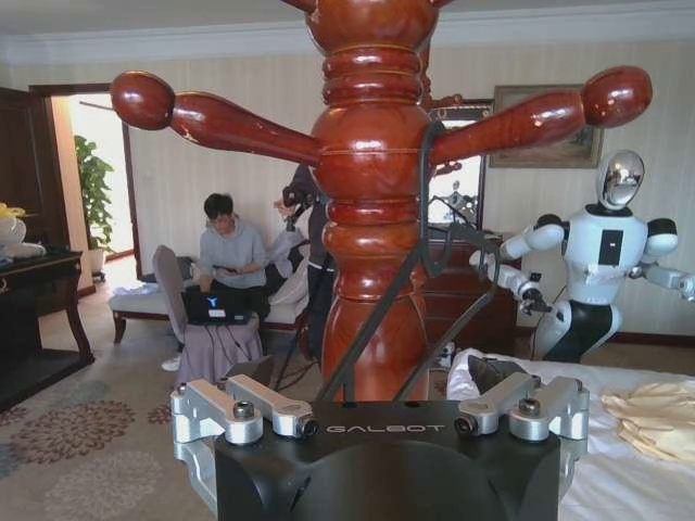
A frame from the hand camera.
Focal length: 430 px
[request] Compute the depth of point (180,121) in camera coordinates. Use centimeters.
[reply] Around 23.8 cm.
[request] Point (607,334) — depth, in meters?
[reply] Around 1.841 m.
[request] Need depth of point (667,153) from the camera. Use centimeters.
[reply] Around 314.0 cm.
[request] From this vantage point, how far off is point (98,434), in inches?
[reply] Around 86.9 in.
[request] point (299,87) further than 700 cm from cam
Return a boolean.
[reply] False
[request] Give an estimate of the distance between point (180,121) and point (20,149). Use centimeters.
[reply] Around 457.6 cm.
